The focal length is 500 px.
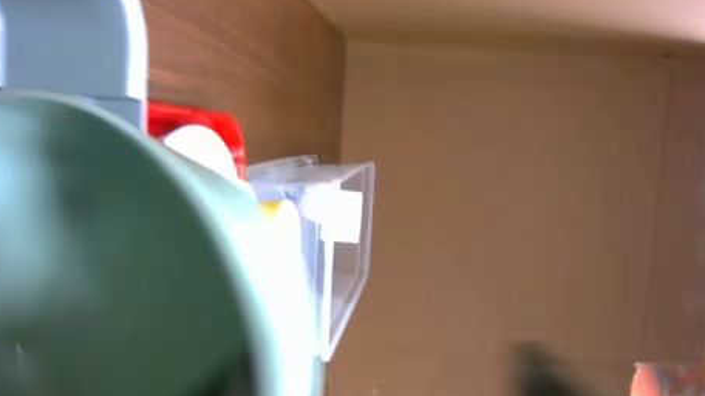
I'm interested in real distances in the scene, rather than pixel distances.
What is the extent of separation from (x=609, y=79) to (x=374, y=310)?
2.150ft

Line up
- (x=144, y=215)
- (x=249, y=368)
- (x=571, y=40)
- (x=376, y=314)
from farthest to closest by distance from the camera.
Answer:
1. (x=376, y=314)
2. (x=571, y=40)
3. (x=144, y=215)
4. (x=249, y=368)

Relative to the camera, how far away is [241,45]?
0.489 metres

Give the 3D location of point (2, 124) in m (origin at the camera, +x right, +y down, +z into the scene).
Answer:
(-0.075, -0.016, 0.115)

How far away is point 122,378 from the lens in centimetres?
12.0

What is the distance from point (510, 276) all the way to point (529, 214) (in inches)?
5.20

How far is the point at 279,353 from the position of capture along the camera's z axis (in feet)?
0.291

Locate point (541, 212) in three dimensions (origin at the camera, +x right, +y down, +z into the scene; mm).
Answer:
(377, 29, 968)

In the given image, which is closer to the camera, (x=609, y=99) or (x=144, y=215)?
(x=144, y=215)

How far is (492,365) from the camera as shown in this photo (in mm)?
1031

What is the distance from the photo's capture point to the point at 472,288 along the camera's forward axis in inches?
39.95

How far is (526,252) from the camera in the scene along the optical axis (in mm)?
985

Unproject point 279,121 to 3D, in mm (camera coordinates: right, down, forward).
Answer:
(-88, -94, 622)

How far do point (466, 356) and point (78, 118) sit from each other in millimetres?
1030

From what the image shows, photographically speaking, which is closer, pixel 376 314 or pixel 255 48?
pixel 255 48

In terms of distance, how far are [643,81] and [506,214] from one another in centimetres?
36.2

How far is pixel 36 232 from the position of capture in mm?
123

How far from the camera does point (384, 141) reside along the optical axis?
3.311 feet

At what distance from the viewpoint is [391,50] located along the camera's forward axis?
97.7 centimetres

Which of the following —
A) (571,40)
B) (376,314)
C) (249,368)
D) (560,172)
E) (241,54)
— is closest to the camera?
(249,368)

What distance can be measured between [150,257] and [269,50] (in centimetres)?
48.5

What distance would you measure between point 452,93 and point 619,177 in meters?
0.364

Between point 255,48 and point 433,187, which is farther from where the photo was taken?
point 433,187
